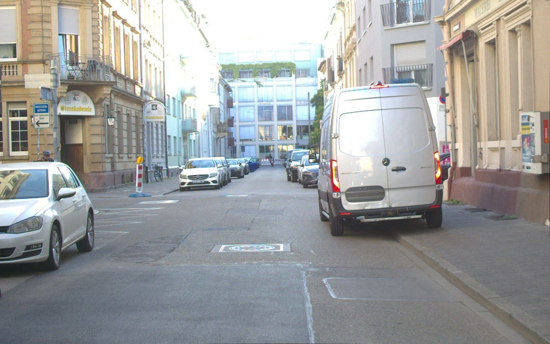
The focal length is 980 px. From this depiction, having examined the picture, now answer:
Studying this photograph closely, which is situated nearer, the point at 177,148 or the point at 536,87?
the point at 536,87

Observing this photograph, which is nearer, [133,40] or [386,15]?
[386,15]

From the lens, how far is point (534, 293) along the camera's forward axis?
9.87m

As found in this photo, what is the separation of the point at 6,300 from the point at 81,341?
2.78 meters

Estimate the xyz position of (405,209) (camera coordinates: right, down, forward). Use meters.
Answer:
(2.27, 0.70, 16.89)

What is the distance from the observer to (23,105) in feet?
129

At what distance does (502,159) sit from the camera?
832 inches

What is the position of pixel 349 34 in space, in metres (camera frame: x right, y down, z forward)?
(5.19, -8.99, 66.36)

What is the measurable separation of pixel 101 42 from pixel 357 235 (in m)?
25.0

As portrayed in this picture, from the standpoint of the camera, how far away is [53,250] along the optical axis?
41.5ft

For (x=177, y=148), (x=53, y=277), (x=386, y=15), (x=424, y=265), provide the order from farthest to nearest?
(x=177, y=148) → (x=386, y=15) → (x=424, y=265) → (x=53, y=277)

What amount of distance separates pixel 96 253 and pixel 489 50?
10515mm

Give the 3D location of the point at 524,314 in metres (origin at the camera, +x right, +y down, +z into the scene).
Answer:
(2.24, 1.29, 8.77)

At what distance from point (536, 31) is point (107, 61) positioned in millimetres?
25355

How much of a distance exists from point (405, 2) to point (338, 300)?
104 ft

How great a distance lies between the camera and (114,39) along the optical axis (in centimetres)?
4264

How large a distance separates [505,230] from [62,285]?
7.90 m

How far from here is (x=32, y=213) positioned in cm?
1267

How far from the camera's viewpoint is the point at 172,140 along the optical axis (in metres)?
63.7

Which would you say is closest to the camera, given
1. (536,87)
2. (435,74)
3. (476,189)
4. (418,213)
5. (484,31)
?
(418,213)

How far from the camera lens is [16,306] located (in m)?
9.99

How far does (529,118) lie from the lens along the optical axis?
18.8 meters

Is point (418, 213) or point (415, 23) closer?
point (418, 213)
